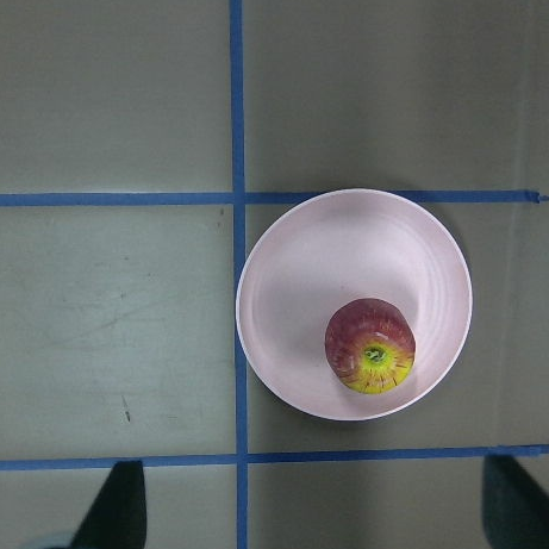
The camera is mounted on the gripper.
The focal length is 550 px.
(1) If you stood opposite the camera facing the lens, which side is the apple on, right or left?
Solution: left
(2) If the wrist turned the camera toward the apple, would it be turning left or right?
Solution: right
